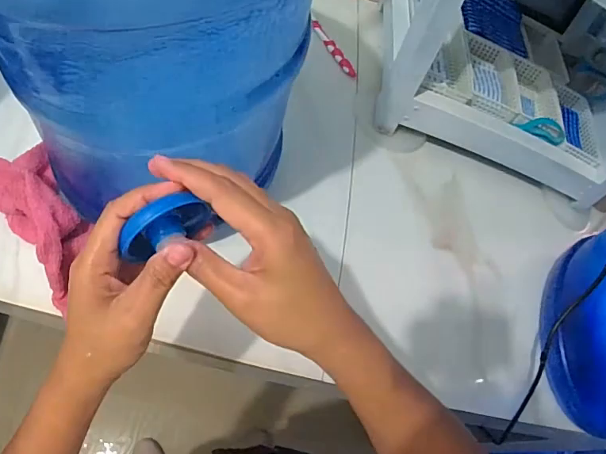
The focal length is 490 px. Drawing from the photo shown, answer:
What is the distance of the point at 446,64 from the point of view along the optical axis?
1.968 ft

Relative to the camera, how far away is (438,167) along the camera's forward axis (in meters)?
0.632

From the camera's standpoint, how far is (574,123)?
65.0 cm

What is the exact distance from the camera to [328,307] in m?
0.271

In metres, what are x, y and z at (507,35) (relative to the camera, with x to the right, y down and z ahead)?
(0.326, -0.284, 0.654)

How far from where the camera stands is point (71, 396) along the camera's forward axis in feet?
0.862

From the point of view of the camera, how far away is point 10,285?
452mm

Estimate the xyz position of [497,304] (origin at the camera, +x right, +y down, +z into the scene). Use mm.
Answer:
(256, 88, 591)

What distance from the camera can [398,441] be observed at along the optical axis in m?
0.313

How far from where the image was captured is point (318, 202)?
1.890 ft

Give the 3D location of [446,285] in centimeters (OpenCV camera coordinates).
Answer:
(17.4, 6.3, 56.1)

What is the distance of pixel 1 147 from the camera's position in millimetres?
504
